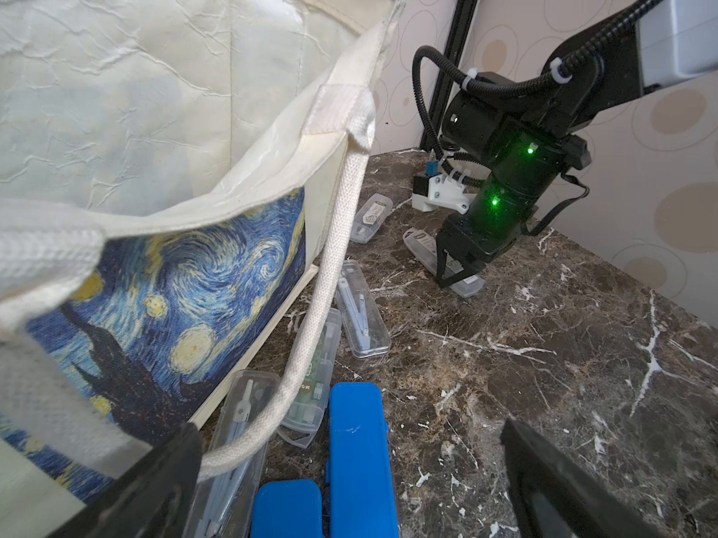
### Estimate the camera's range to the spot at (x=277, y=216).
[A] 493 mm [B] 225 mm
[B] 225 mm

### Figure out whether the spot at (x=29, y=228) or the spot at (x=454, y=489) is nearer the camera.
[A] the spot at (x=29, y=228) [B] the spot at (x=454, y=489)
[A] the spot at (x=29, y=228)

### Can you tell how far the spot at (x=276, y=104) is from the camera?
[A] 637 mm [B] 293 mm [C] 199 mm [D] 432 mm
[B] 293 mm

